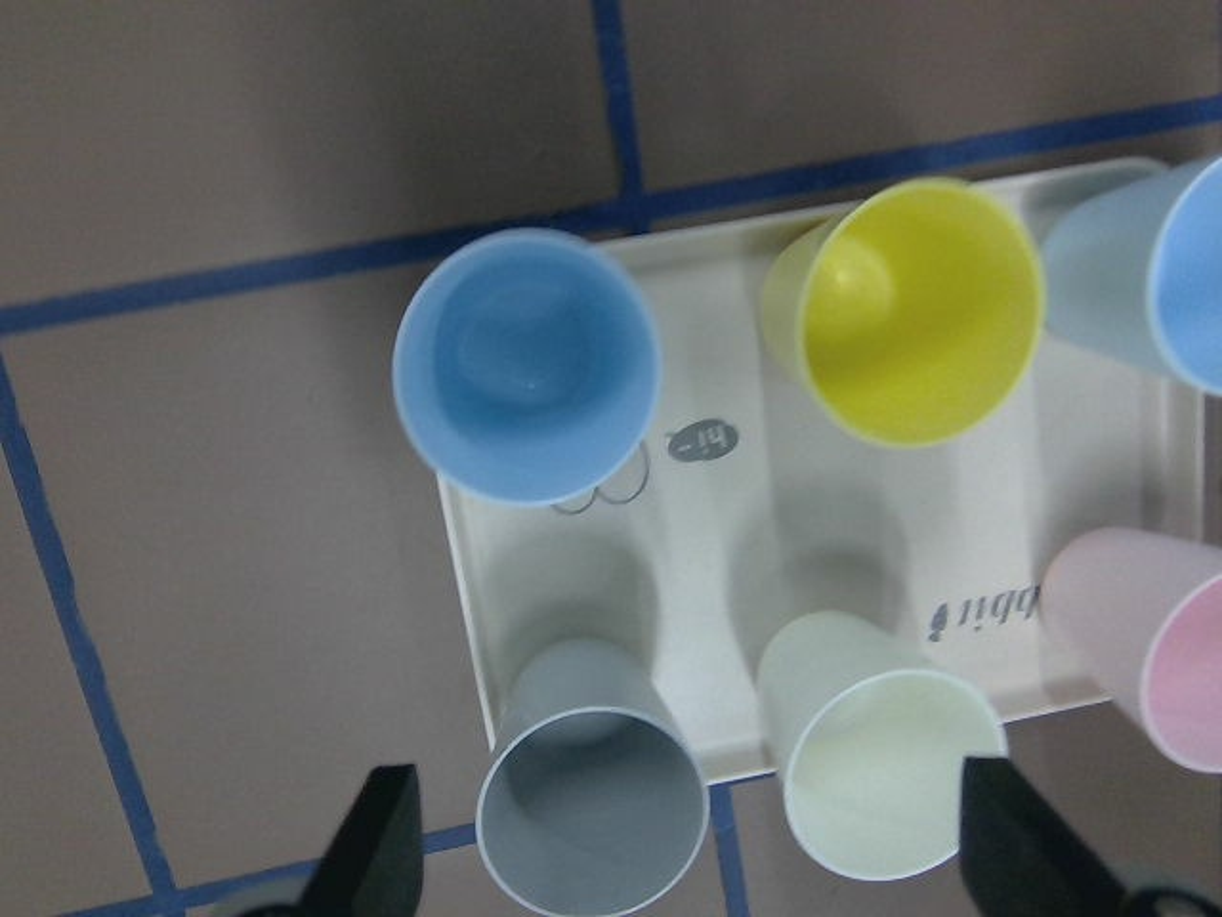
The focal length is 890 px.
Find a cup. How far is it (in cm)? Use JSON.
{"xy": [871, 730], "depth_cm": 35.8}
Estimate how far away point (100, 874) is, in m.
0.399
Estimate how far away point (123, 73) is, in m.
0.331
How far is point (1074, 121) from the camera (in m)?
0.356
